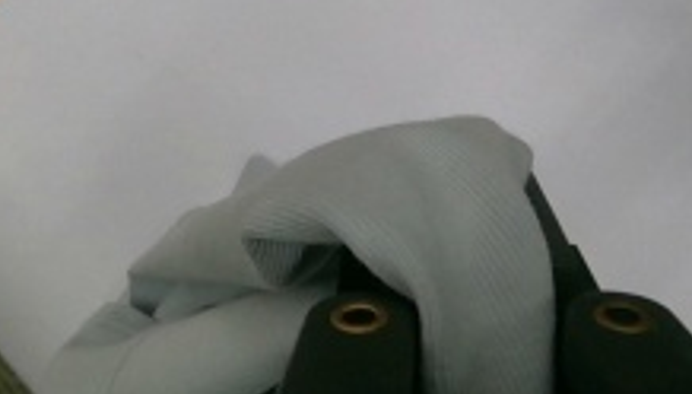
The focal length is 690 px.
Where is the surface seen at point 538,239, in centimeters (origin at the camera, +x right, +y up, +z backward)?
(2.4, -0.5, -8.4)

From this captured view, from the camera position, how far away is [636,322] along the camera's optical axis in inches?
2.87

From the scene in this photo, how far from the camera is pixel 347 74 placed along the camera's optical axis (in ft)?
1.425

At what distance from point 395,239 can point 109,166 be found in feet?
1.255

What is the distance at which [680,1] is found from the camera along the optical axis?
43.3 centimetres

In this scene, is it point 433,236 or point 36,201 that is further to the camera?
point 36,201

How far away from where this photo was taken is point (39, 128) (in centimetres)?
43.7

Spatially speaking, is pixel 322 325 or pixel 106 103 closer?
pixel 322 325

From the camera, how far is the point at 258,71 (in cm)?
43.7

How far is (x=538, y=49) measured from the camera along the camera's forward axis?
0.432 metres

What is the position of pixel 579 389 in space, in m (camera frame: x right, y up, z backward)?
(0.023, -0.019, -0.068)

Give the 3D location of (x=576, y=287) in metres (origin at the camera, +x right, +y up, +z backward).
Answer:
(0.028, -0.011, -0.083)

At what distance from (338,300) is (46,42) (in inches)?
16.79

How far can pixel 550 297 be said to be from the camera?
81 millimetres

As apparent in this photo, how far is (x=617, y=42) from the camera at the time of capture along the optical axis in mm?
431

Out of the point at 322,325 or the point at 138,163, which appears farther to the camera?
the point at 138,163

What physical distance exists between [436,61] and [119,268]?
23.2 centimetres

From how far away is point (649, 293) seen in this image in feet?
1.333
